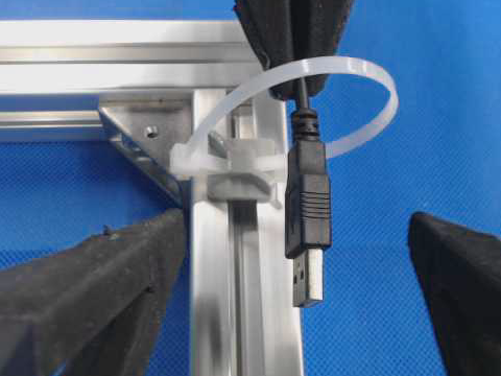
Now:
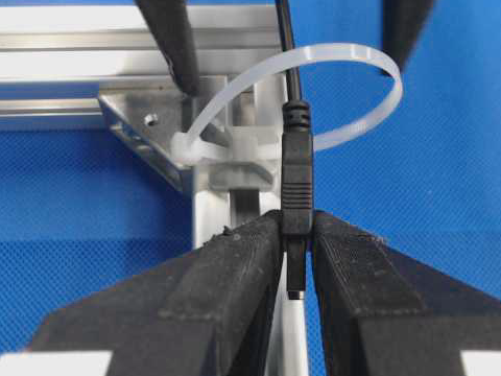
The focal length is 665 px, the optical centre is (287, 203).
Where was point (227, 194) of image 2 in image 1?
[225, 205]
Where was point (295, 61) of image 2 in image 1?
[295, 73]
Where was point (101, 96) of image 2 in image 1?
[102, 108]
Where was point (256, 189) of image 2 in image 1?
[254, 200]
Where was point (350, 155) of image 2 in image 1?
[346, 168]
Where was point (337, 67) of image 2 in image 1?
[334, 82]
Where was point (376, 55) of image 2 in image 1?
[371, 69]
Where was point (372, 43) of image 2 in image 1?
[368, 58]
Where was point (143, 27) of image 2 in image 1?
[143, 41]
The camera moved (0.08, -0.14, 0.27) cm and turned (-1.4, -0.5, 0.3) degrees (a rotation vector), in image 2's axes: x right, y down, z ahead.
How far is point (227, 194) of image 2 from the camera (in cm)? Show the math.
Match in image 1: (225, 205)
Lens distortion: small
With the camera's turn undone = (225, 205) rotated by (1.4, 0.5, -0.3) degrees = (231, 189)
Parallax in y = 189 - 194 = -5 px, too small to triangulate
Depth by eye: about 18.8 cm
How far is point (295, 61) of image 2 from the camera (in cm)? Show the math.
Match in image 1: (295, 73)
Lens distortion: small
With the camera's turn undone = (295, 73) rotated by (1.4, 0.5, -0.3) degrees = (300, 56)
Parallax in x = 300 - 295 = 5 px, too small to triangulate
Depth by eye: about 15.1 cm
